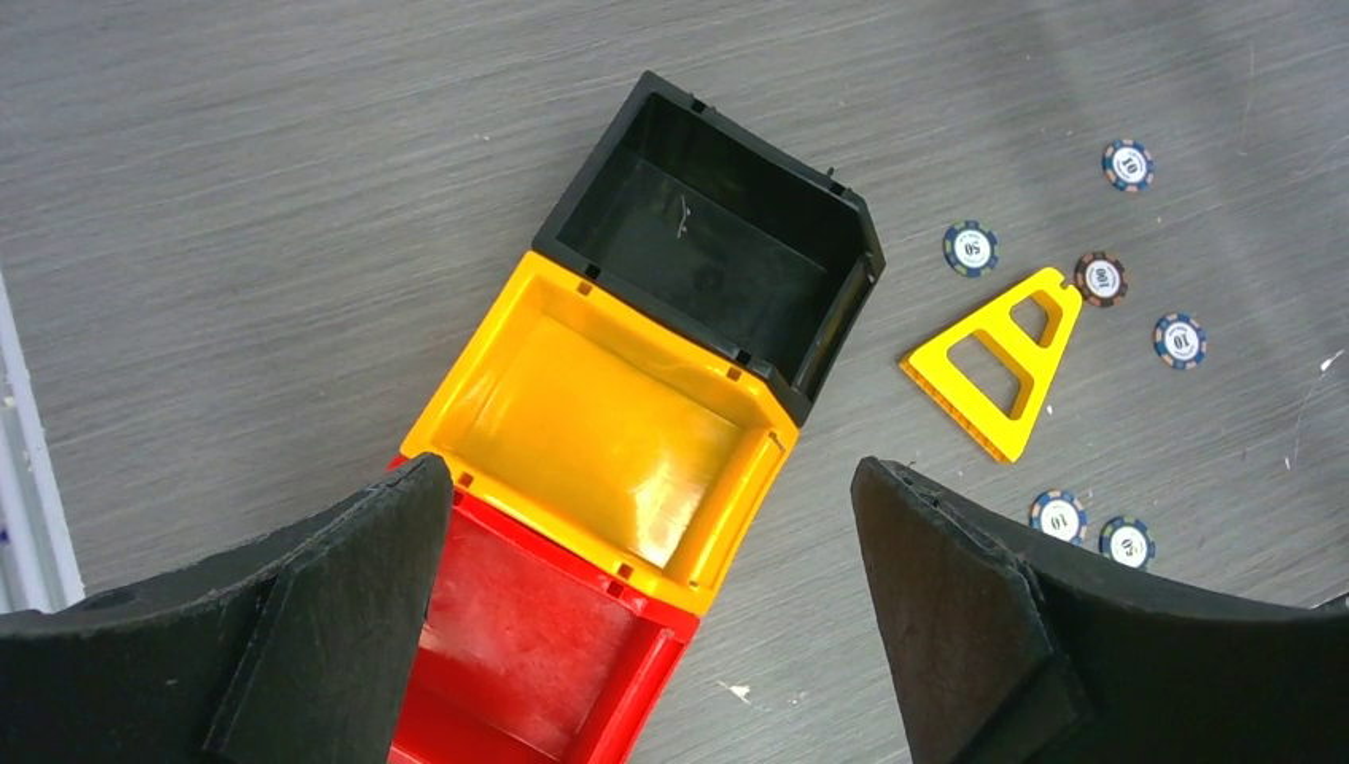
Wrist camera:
Question: Which half of the photo should I crop off to remove the yellow triangle, right or left?
Answer: right

Question: Which image half, left or right, should the arm drop a lid in so it shares a side with the yellow triangle?
Answer: right

